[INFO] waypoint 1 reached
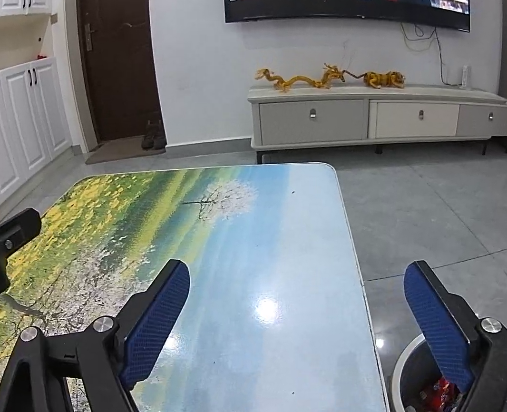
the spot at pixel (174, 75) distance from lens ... 5 feet
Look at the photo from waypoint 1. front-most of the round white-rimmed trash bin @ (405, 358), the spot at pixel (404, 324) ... the round white-rimmed trash bin @ (405, 358)
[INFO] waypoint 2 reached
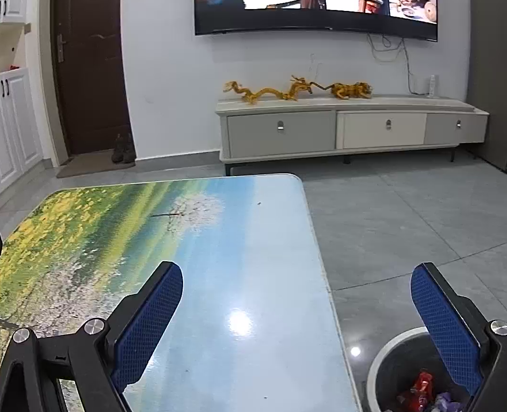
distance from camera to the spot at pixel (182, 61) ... 5 feet
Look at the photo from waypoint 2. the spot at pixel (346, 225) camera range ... 4 feet
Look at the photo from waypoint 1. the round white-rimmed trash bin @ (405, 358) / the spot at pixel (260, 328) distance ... 1 foot
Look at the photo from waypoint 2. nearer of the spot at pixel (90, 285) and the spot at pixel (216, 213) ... the spot at pixel (90, 285)
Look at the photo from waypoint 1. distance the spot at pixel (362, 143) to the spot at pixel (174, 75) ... 4 feet
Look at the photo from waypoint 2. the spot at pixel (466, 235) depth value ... 3 feet
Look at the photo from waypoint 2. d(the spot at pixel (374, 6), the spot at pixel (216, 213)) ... 5 feet
